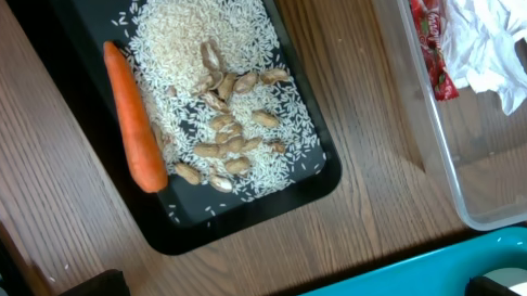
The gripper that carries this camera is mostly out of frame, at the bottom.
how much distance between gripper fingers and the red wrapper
25.2 cm.
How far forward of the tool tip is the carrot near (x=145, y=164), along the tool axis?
20.7 cm.
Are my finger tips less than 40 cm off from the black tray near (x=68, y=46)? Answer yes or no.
Yes.
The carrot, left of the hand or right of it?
Left.
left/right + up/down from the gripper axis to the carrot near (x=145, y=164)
Left by 13.4 cm, down by 6.2 cm.
